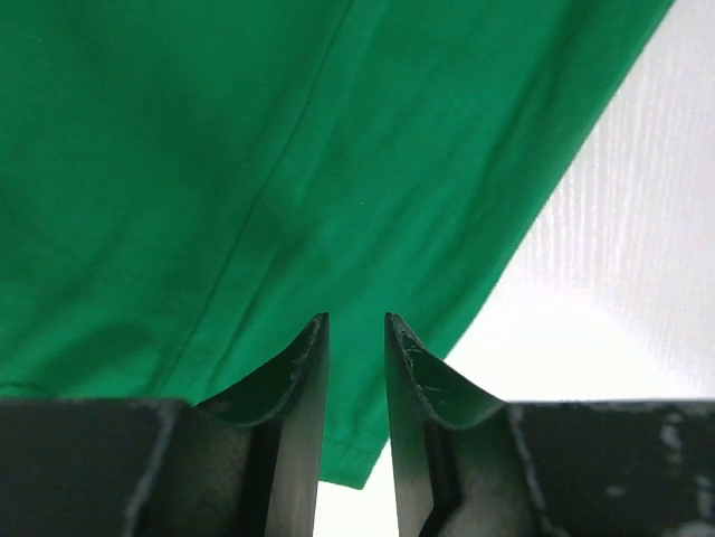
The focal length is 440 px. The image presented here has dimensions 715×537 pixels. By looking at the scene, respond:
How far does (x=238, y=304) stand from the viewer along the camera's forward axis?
0.176 metres

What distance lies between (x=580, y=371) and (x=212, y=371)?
193 mm

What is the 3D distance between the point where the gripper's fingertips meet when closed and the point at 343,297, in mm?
39

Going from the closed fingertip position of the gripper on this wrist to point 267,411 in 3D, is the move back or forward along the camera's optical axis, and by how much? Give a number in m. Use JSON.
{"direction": "back", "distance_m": 0.078}

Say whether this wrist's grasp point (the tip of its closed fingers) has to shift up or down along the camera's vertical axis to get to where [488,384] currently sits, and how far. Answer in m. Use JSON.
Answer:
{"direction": "down", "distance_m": 0.043}

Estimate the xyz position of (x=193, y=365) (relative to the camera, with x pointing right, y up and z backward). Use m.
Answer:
(-0.068, -0.040, -0.180)

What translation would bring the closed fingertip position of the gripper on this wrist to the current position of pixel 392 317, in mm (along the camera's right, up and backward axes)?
(13, 2, 9)

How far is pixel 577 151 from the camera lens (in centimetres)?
18.2

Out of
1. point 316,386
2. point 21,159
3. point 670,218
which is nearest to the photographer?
point 316,386

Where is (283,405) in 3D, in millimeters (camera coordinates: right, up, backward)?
(-13, -23, -74)

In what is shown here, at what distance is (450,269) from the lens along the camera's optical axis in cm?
19.3

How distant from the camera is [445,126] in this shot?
16.8cm

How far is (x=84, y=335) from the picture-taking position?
0.532 ft

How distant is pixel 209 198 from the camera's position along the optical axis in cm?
15.7

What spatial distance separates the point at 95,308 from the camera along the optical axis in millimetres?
160

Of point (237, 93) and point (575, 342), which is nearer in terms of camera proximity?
point (237, 93)

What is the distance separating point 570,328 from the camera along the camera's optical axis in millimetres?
224

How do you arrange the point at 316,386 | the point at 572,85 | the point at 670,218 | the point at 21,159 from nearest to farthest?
the point at 316,386 → the point at 21,159 → the point at 572,85 → the point at 670,218

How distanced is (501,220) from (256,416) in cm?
15.0

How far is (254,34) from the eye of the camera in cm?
14.0

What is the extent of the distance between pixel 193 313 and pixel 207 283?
1.4 cm

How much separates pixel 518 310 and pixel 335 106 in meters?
0.130

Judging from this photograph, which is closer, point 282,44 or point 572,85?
point 282,44

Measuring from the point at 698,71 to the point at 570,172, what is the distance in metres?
0.066

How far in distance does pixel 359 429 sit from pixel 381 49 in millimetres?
170

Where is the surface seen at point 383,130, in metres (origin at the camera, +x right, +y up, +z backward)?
(0.009, 0.052, -0.163)

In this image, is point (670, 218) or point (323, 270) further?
point (670, 218)
